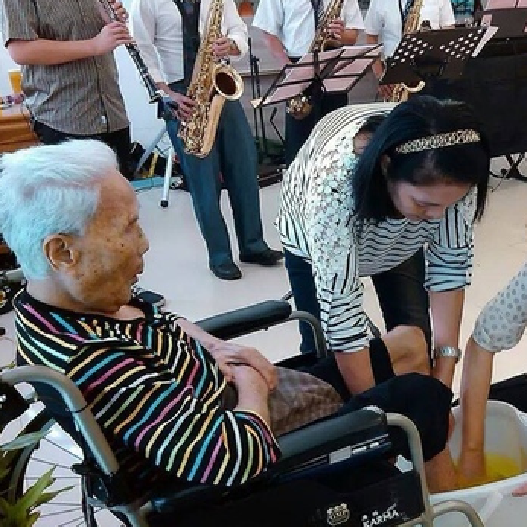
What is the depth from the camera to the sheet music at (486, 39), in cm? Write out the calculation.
Edges: (496, 26), (471, 57)
True size across the line of sight ~ 18.5 cm
Size in pixels = sqrt((496 - 471)**2 + (57 - 26)**2) = 40 px
Focal length ~ 750 px
Depth = focal length * true size / size in pixels = 750 * 18.5 / 40 = 346.9 cm
